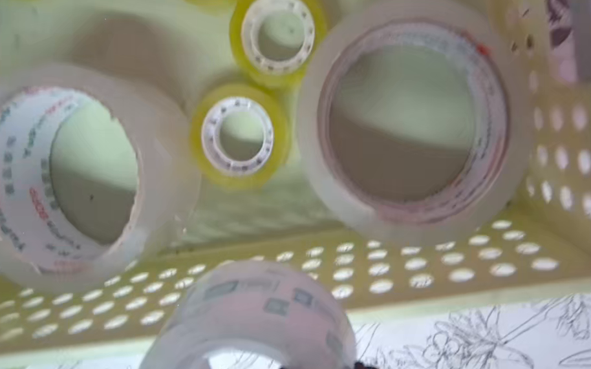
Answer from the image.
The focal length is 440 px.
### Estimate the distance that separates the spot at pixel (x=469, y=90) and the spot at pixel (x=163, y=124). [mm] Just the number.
154

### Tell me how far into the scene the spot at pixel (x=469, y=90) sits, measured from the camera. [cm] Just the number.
21.6

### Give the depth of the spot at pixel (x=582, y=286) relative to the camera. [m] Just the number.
0.144

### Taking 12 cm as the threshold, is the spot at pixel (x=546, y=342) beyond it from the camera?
Yes

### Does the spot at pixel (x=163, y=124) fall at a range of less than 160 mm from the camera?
No

